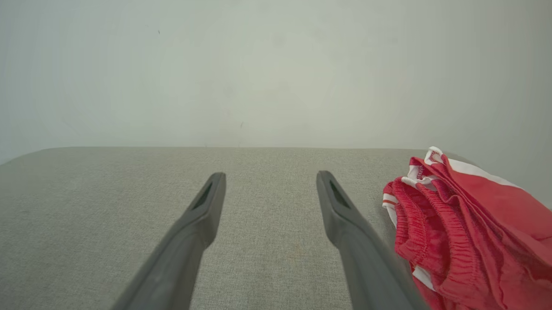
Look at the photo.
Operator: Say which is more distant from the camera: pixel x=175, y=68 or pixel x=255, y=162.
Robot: pixel x=175, y=68
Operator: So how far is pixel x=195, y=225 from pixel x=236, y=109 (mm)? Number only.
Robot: 587
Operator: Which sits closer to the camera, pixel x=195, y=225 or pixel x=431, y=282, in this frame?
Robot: pixel x=195, y=225
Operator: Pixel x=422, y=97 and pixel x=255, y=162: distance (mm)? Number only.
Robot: 461
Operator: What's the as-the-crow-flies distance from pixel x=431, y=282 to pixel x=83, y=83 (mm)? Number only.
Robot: 896
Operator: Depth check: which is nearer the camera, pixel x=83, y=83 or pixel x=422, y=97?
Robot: pixel x=422, y=97
